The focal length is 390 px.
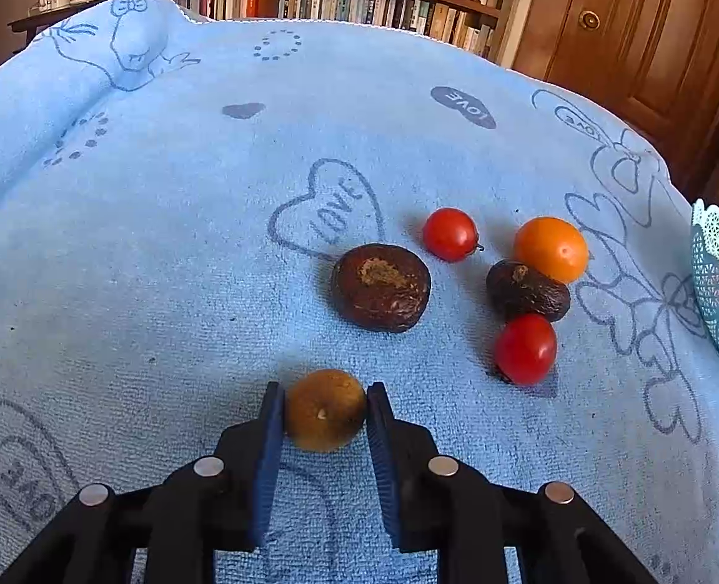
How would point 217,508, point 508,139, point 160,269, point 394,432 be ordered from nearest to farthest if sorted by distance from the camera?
point 217,508 → point 394,432 → point 160,269 → point 508,139

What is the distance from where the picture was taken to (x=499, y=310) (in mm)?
173

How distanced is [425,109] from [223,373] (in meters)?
0.279

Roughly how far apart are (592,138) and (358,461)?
455 millimetres

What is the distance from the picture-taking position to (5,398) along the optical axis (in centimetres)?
9.4

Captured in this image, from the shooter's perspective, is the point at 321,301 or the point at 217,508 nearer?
the point at 217,508

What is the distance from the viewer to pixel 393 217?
0.658ft

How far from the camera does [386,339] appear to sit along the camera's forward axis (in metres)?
0.153

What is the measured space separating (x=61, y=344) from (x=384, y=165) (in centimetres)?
20.0

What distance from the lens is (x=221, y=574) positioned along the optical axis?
8.5 centimetres

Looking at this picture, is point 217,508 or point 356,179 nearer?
point 217,508

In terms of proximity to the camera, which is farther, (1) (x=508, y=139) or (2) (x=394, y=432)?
(1) (x=508, y=139)

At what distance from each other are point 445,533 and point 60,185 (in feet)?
0.783

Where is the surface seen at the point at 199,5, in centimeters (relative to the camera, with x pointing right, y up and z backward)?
(-63.2, 121.3, -117.4)

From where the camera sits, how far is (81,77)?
0.189 meters

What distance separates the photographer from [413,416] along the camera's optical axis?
0.134 m

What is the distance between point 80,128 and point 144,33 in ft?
0.424

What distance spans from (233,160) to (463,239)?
13.5 centimetres

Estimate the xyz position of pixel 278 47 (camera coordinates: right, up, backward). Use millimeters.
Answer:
(-79, 260, -342)

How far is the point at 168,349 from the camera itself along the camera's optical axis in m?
0.128

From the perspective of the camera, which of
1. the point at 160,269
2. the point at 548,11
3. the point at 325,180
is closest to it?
the point at 160,269

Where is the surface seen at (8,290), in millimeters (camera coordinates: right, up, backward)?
(-159, 2, -120)

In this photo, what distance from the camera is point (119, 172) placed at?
181mm
